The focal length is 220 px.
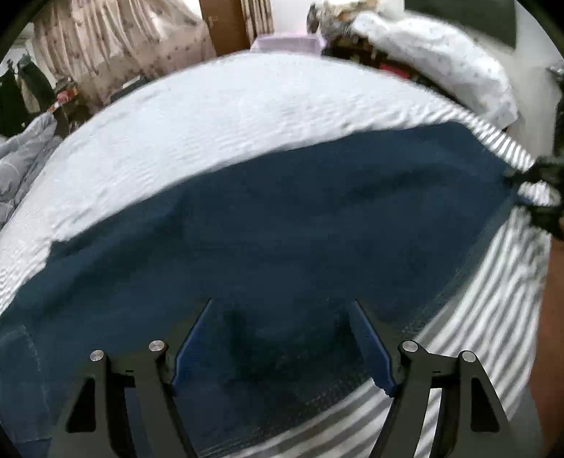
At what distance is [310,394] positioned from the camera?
0.099 metres

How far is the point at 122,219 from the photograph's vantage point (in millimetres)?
182

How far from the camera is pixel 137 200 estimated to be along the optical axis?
22.3cm

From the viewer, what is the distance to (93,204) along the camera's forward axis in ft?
0.790

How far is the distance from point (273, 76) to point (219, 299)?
58.1cm

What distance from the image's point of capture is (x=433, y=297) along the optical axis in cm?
12.6

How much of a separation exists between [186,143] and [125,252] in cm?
19.7

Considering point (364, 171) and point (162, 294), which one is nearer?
point (162, 294)

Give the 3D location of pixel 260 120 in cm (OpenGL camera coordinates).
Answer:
(-3.3, 16.6, -31.0)

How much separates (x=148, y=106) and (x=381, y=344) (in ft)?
2.481

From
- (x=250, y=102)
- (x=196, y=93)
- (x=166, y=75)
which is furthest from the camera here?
(x=166, y=75)

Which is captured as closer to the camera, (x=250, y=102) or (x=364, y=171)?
(x=364, y=171)

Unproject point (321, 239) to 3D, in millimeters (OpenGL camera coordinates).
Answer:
(28, -8, -157)

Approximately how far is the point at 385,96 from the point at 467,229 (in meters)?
0.352

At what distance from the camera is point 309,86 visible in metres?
0.414

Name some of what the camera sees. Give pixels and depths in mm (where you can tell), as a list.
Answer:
- pants [281,231]: 163 mm
- grey quilt [17,166]

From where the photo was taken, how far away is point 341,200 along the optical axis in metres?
0.178

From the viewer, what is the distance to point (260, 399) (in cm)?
9.7
